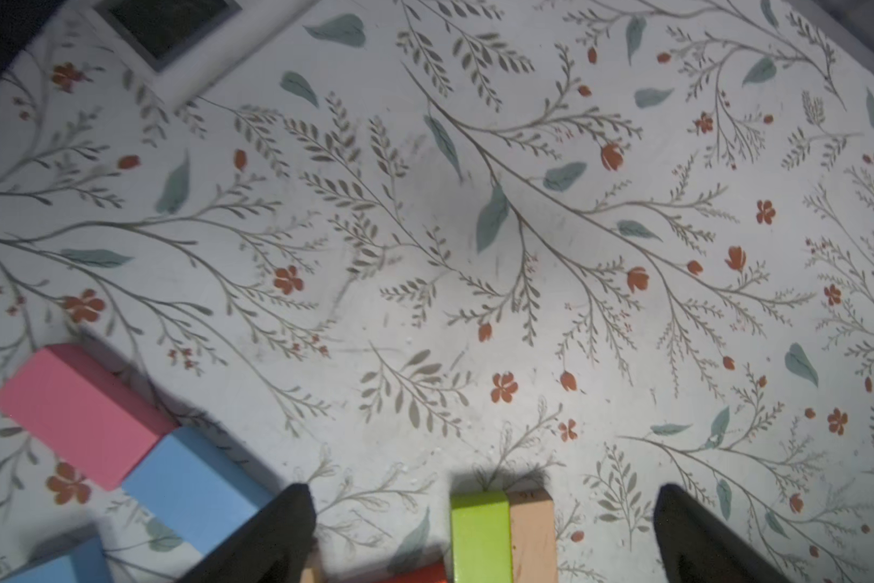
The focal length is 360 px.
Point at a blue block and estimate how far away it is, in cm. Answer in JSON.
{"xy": [187, 481], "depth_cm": 16.1}
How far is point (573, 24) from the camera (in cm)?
23.0
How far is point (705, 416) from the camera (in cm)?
22.7
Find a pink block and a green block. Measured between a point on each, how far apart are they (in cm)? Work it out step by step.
Pink block: pixel (65, 399), depth ~ 15.5 cm
Green block: pixel (480, 515), depth ~ 18.4 cm
Offset in the image plane ~ 18.9 cm
Depth offset = 18.4 - 15.5 = 2.9 cm
Straight-line distance = sqrt(offset in the image plane**2 + depth offset**2) = sqrt(18.9**2 + 2.9**2) = 19.1 cm
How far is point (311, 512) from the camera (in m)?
0.10
